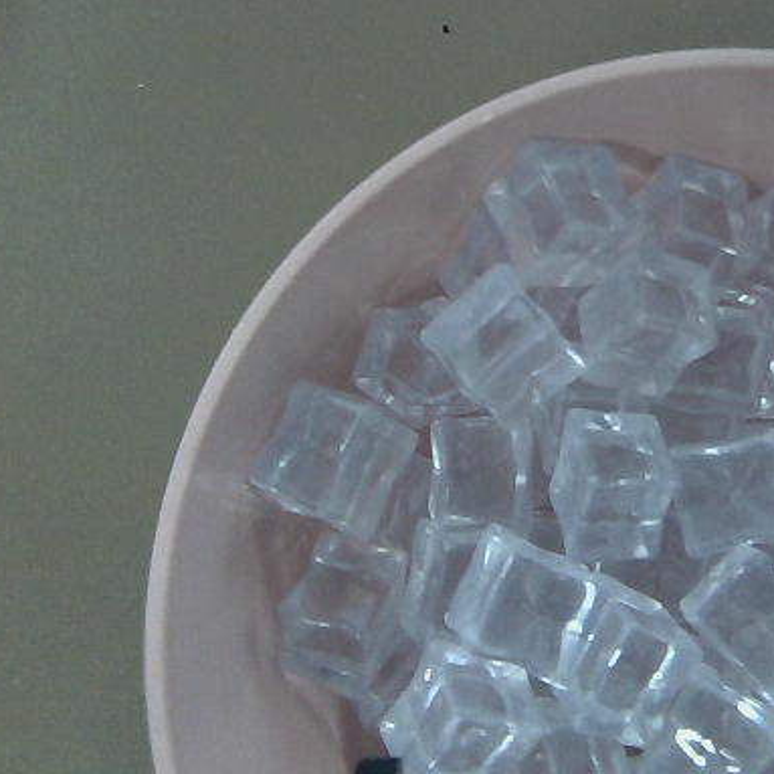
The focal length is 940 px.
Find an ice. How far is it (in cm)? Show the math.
Position in the image: (611, 486)
Endpoints: (610, 413), (610, 558)
Span in the image = 558 - 413 = 145 px
Actual span ≈ 2.9 cm
Distance from the camera = focal length × actual span / span in the image = 940 × 2.9 / 145 = 18.8 cm
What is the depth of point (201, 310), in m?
0.268
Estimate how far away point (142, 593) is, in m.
0.256
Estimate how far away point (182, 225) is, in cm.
27.1
